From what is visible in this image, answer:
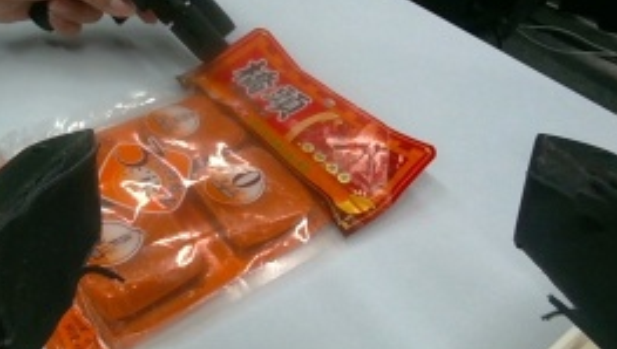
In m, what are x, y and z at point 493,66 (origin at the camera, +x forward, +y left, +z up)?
(0.495, -0.174, 0.103)

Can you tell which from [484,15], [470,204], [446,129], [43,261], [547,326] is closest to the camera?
[43,261]

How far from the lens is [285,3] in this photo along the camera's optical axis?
0.52m

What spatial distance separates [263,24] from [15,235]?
0.44 metres

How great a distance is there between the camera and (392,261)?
311 millimetres

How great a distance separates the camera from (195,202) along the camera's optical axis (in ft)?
0.94

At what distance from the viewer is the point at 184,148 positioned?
1.006 ft

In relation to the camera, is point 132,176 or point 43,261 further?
point 132,176

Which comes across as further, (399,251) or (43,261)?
(399,251)

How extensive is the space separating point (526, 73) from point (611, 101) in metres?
1.47

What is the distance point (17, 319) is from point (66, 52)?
1.274 feet

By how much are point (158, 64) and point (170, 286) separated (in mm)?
219

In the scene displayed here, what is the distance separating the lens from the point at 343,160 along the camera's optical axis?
34.2 cm

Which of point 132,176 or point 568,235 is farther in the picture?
point 132,176

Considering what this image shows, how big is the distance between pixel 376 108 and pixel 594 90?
5.401 feet

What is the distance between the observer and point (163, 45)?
0.43m

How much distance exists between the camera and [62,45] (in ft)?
1.32

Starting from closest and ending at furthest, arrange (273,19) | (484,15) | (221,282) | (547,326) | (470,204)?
(221,282)
(547,326)
(470,204)
(273,19)
(484,15)

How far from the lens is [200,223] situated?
0.28 m

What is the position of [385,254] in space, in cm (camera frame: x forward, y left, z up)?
(31.3, -4.5, -4.7)

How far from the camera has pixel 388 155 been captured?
1.137 feet

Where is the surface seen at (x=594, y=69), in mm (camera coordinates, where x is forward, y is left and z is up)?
(1882, -1005, 378)

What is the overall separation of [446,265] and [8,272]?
28.2cm
